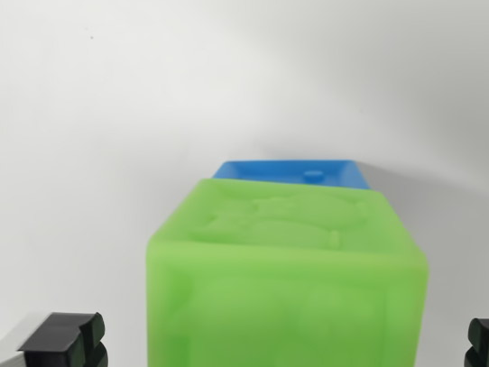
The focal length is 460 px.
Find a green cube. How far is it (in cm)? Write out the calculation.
Position in the image: (285, 288)
Edges: (148, 301), (423, 301)
Size in pixels = 423 - 148 = 275 px
Physical size: about 5.4 cm
Depth = focal length * physical size / size in pixels = 460 * 5.4 / 275 = 9.0 cm
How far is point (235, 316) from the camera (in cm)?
9.0
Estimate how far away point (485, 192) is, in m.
0.19
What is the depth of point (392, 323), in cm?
9.2
